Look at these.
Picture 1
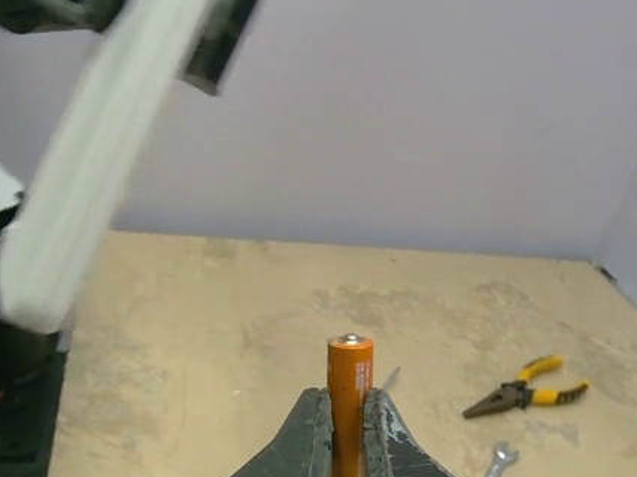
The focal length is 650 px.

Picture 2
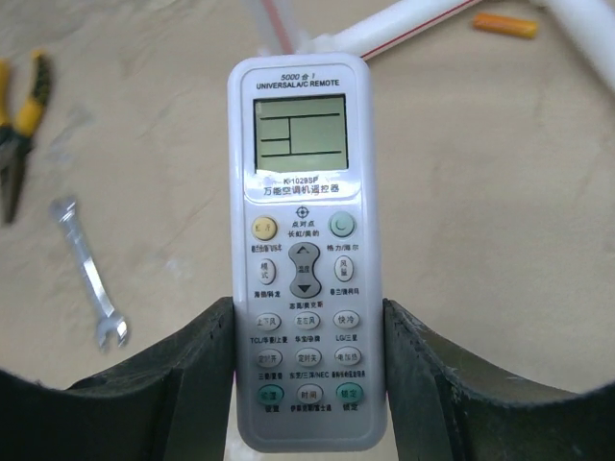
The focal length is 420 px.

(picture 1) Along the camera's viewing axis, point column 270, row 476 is 8.9 centimetres out.
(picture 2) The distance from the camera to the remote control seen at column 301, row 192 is 13.4 centimetres.
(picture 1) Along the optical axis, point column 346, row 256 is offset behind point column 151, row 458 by 34.0 centimetres.
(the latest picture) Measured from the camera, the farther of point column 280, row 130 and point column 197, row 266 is point column 197, row 266.
